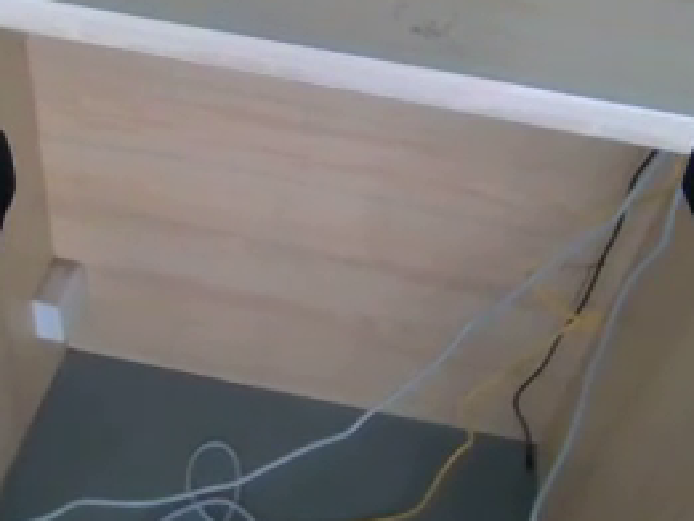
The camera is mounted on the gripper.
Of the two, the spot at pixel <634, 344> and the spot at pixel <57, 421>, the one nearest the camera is the spot at pixel <634, 344>.
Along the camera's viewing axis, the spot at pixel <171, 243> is 1.15 m out.
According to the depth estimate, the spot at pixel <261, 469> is 1.28 m from the camera.
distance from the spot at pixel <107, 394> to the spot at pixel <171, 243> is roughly 0.31 m
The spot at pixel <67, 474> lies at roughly 1.25 m from the camera.
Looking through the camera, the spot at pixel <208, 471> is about 1.27 m away.
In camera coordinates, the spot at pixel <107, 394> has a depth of 1.32 m.
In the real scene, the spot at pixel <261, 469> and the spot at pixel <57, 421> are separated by 0.31 m, point to point.
